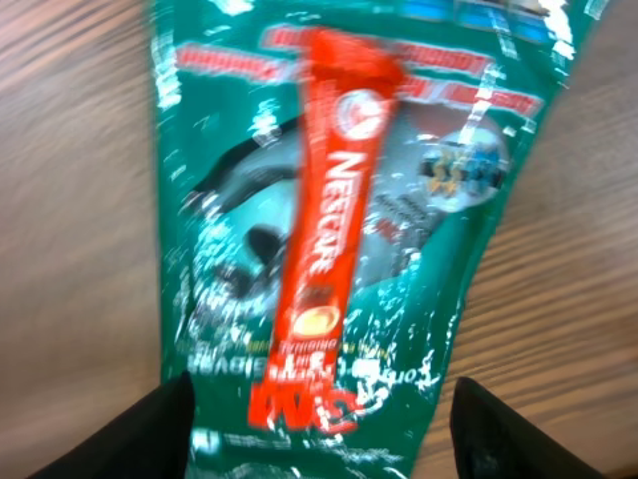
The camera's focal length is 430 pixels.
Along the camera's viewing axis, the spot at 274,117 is 14.3 cm out.
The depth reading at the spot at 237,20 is 13.0 cm.
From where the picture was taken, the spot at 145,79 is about 14.9 cm away.
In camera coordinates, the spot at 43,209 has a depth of 17.1 cm.
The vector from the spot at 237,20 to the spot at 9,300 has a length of 15.9 cm.
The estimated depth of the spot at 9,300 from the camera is 19.2 cm.
